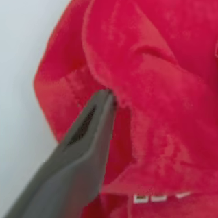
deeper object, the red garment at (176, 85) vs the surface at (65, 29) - The surface at (65, 29).
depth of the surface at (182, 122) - 11.3cm.
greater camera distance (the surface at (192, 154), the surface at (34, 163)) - The surface at (34, 163).
